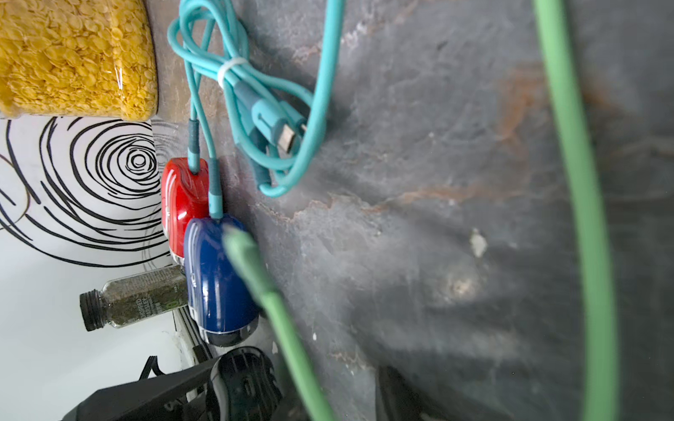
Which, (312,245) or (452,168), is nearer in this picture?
(452,168)

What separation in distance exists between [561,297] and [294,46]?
10.9 centimetres

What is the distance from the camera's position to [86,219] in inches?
17.76

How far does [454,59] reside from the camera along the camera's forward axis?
0.203ft

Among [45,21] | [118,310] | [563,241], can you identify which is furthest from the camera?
[118,310]

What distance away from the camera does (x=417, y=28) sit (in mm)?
68

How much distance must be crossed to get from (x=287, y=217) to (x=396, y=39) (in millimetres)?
84

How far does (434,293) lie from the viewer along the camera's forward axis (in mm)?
75

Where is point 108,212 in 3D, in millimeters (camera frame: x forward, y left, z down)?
(465, 365, 4)

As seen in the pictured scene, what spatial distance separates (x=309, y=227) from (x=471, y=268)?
0.070 meters

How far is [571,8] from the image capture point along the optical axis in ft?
0.149

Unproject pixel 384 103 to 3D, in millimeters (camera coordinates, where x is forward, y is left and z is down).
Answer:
(79, -13, -27)

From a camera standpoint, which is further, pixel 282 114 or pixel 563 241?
pixel 282 114

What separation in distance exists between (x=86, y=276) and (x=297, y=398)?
1.830 ft

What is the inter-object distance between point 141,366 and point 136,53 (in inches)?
20.97

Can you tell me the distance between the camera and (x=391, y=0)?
72 millimetres

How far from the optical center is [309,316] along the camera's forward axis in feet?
0.432

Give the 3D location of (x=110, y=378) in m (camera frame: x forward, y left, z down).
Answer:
(0.525, 0.417, 0.291)

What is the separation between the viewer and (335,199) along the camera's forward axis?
0.336 ft

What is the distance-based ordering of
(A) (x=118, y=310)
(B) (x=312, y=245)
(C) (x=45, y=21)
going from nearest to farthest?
(B) (x=312, y=245) < (C) (x=45, y=21) < (A) (x=118, y=310)

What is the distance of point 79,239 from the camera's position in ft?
1.482

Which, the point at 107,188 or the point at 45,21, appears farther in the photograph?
the point at 107,188

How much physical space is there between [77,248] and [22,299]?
93 millimetres
